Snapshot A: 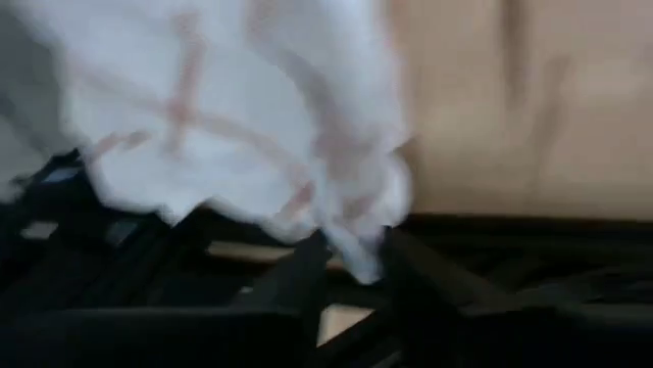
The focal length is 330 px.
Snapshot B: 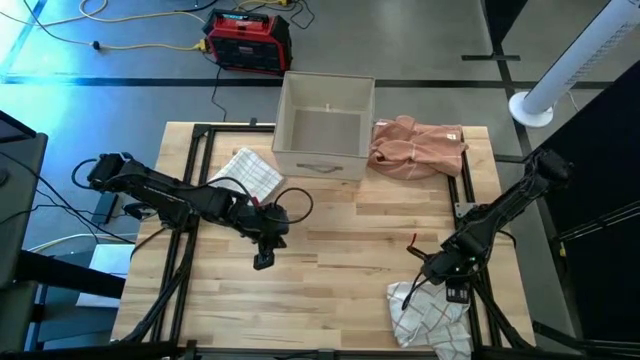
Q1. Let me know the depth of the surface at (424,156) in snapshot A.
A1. About 15.6 cm

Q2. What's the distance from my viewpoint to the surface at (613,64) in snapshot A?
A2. About 10.9 cm

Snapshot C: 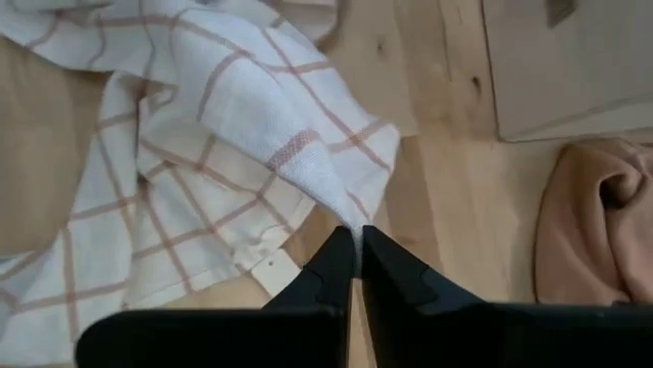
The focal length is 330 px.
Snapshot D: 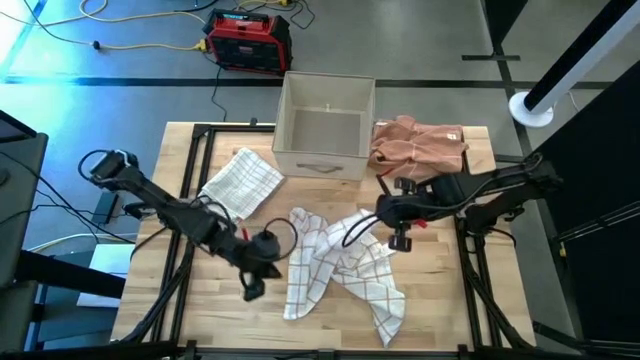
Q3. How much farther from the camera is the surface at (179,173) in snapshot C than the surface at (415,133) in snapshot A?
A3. 12.7 cm

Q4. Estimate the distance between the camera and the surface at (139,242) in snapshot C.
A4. About 28.4 cm

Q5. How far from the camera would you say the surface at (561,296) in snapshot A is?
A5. About 16.0 cm

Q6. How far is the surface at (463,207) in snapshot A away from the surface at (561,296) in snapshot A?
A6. About 6.4 cm

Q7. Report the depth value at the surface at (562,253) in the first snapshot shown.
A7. About 15.9 cm

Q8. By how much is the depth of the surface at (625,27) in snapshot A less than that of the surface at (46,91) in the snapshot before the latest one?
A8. 18.4 cm

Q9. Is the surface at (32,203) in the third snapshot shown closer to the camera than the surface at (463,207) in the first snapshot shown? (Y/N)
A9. N

